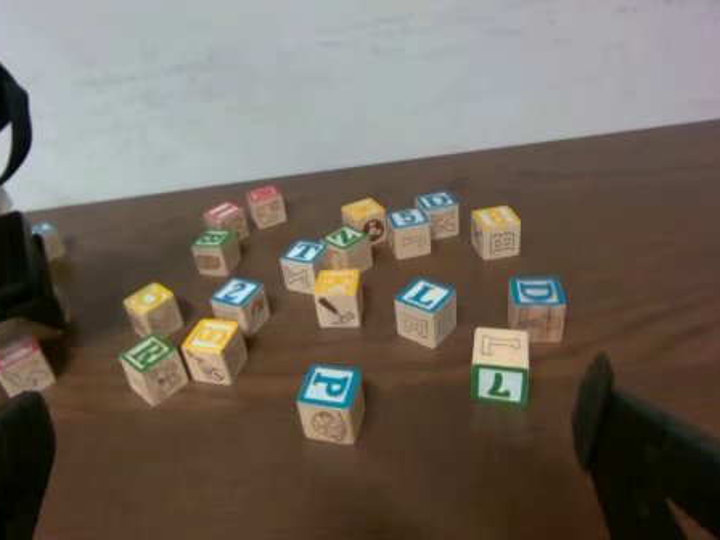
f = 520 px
- Compute the depth of the yellow-topped cube at (338,285) in camera coordinates. Give it in centimetres. Roughly is fine. Don't use digits.
- Thirty-seven centimetres.
- how far is the green block at (499,381) in front of gripper along the direction its pointing
Give it in centimetres. Roughly is fine. Don't use digits.
- Sixteen centimetres.
- Where is the green-faced cube at (151,362) left-right relative to the gripper fingers, and how far (centimetres)? Roughly is fine. Don't use digits.
- Left: ten centimetres.
- right shift needed to reach the yellow-topped cube at (338,285)? Yes or no?
- Yes.
- left or right to line up w/ the green block at (499,381)?
- Right.
